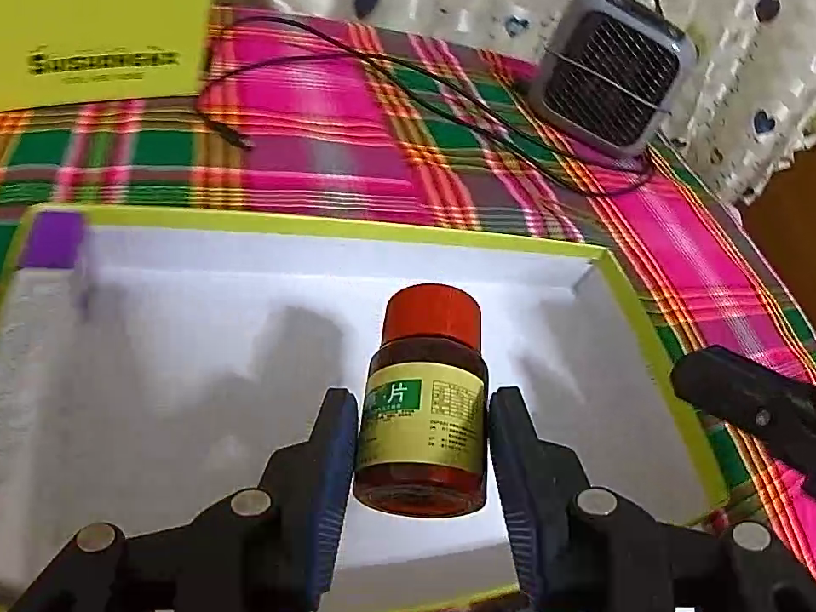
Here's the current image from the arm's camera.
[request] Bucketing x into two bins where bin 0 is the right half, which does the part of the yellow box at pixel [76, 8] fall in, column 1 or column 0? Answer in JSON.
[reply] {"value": "column 1"}
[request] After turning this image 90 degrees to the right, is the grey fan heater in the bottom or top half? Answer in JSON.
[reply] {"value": "bottom"}
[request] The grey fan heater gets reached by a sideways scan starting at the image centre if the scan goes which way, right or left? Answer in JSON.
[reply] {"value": "right"}
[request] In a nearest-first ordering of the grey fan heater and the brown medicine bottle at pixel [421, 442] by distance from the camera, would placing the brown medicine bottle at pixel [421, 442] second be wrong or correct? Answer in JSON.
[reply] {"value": "wrong"}
